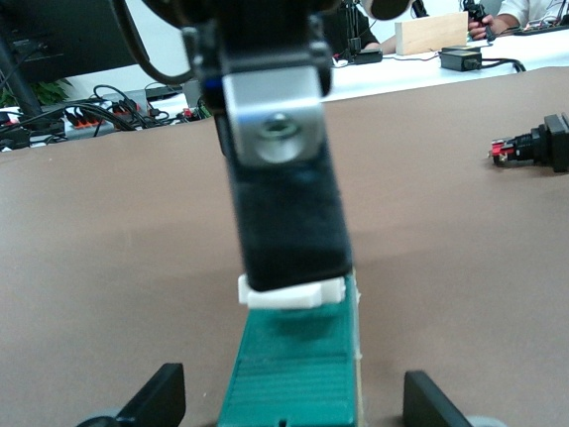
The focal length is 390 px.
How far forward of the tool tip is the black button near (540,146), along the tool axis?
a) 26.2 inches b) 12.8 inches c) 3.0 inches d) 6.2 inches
d) 6.2 inches
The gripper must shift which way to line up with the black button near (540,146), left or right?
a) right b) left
a) right
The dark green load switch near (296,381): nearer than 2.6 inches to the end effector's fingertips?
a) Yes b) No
a) Yes
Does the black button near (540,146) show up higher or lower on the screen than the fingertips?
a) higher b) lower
a) higher
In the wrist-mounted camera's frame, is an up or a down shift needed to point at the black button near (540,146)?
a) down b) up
b) up
